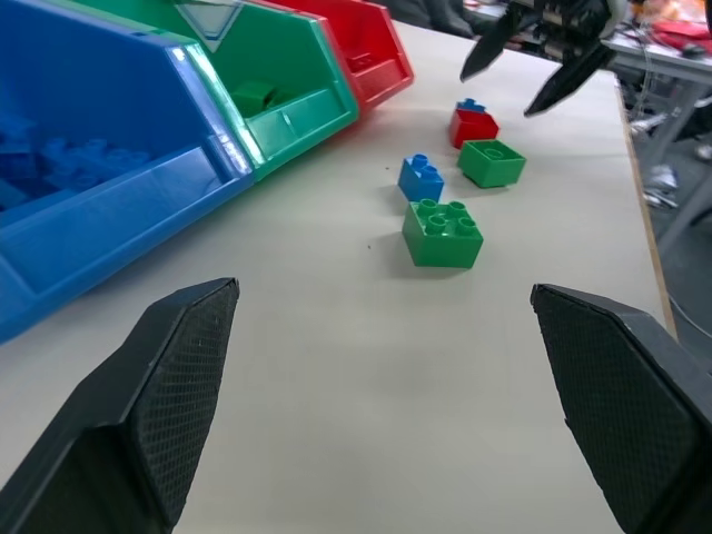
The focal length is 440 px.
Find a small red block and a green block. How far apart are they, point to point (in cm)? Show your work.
Small red block: at (468, 125), depth ≈ 34.0 cm
Green block: at (443, 238), depth ≈ 21.5 cm
Difference in the image plane ≈ 10.8 cm
Depth difference = 34.0 − 21.5 = 12.5 cm
Distance = √(difference in the image plane² + depth difference²) = √(10.8² + 12.5²) = 16.5 cm
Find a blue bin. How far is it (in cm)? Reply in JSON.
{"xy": [119, 150], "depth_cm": 21.4}
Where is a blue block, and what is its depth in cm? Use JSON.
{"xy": [418, 183], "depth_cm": 26.3}
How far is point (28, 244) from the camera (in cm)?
13.0
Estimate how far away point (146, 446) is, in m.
0.059
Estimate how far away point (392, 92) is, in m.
0.351
